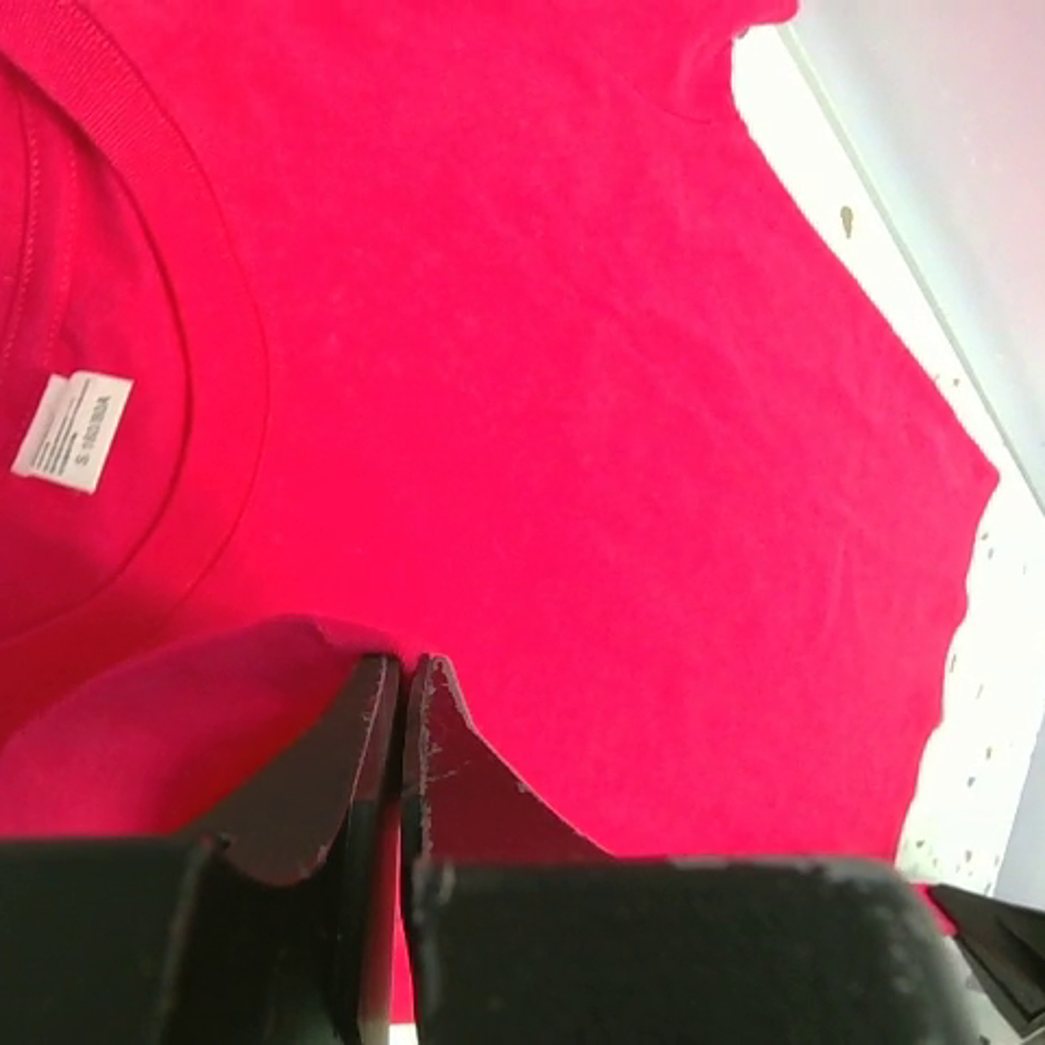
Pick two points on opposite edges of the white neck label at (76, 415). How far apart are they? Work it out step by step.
True size ≈ 2.5 cm
Edges: (53, 482), (91, 373)
Size in pixels = √((91 - 53)² + (482 - 373)²) = 115 px
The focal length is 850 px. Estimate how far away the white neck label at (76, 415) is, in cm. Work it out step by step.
Distance = focal length · true size / size in pixels = 850 · 2.5 / 115 = 18.5 cm
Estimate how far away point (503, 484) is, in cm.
30.5
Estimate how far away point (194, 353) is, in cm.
22.1
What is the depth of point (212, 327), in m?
0.223
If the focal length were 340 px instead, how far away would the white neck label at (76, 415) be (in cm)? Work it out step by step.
Distance = focal length · true size / size in pixels = 340 · 2.5 / 115 = 7.4 cm
